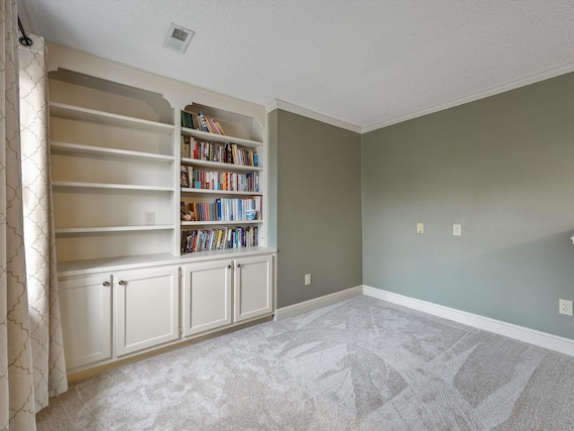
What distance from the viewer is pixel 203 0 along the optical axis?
1.49 metres

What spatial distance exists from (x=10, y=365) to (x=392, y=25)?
8.14 ft

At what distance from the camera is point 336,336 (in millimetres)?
2424

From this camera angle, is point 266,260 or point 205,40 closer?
point 205,40

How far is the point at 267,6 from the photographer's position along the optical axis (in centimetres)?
152

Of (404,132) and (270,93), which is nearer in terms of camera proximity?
(270,93)

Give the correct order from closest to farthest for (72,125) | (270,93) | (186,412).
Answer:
(186,412) → (72,125) → (270,93)

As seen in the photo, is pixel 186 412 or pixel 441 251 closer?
pixel 186 412

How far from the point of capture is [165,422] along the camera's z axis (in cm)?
148

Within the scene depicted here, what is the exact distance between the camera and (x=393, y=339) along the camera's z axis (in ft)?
7.70

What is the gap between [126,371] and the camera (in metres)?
1.96

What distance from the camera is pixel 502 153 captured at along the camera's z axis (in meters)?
2.41

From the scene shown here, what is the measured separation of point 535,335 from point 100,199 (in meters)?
3.88

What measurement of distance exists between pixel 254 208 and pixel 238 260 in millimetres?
679

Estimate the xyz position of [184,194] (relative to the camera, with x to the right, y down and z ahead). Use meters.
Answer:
(-1.01, -0.21, 2.65)

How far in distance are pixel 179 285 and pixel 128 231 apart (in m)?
0.70

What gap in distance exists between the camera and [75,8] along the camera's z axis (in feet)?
5.17

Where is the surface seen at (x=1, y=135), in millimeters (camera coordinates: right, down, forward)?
(-927, -259, 886)

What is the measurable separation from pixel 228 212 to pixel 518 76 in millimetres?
2884

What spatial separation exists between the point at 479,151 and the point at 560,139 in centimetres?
56

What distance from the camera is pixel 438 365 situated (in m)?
1.95

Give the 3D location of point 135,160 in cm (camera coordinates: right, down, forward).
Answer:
(-136, -49, 244)

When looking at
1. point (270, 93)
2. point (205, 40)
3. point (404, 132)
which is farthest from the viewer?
point (404, 132)
